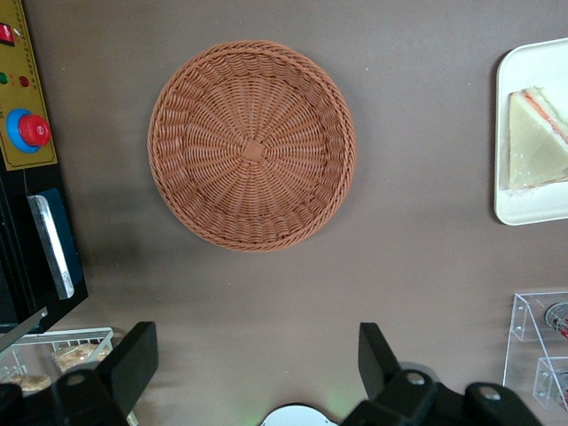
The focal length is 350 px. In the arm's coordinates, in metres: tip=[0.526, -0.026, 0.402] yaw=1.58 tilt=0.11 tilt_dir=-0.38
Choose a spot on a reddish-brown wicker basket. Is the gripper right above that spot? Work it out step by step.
Reddish-brown wicker basket: at (251, 135)
Spot straight below the gripper: (287, 185)
Offset right in the picture ≈ -0.053 m
Offset up in the picture ≈ 0.075 m
Picture right, in the arm's axes = (cos(yaw), sin(yaw)) = (cos(1.58), sin(1.58)) = (-0.009, 1.000)
Picture up, in the arm's axes = (-sin(yaw), cos(yaw)) = (-1.000, -0.009)
Move = offset right · picture right + offset up · picture up = -0.053 · (-0.009, 1.000) + 0.075 · (-1.000, -0.009) = (-0.075, -0.054) m
New position = tip + move = (0.526, -0.026) + (-0.075, -0.054) = (0.451, -0.080) m
Length of the move = √((-0.075)² + (-0.054)²) = 0.092 m
Lined up (within 0.02 m)? 0.092 ≥ 0.02, so no
